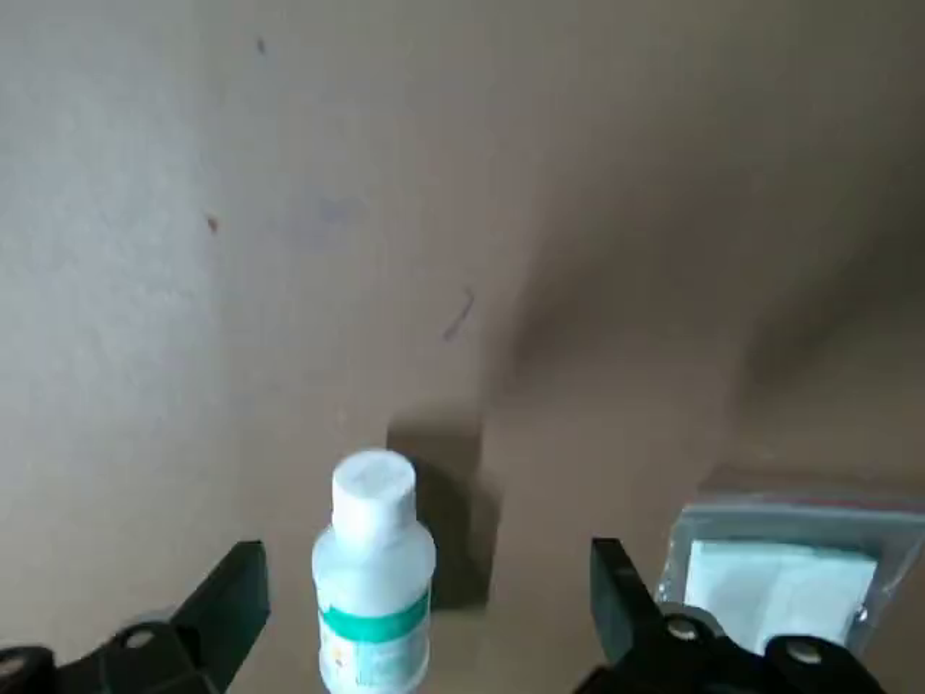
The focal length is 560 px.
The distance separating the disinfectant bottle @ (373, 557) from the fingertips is 50 mm.
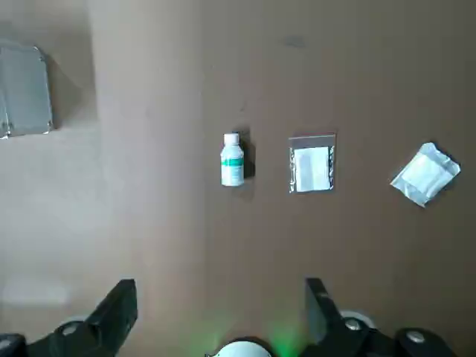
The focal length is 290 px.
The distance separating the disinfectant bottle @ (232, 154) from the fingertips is 407 mm.
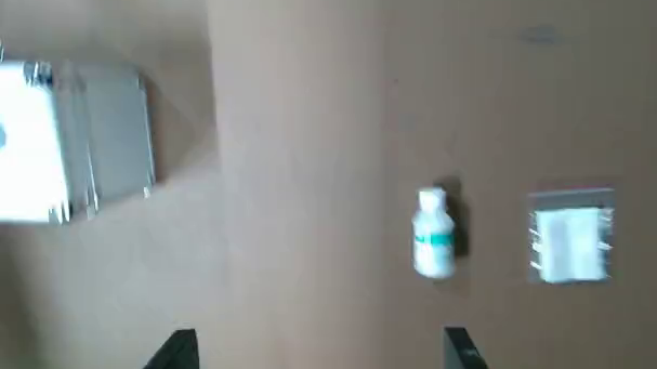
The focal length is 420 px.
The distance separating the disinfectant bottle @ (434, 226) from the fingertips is 346 mm.
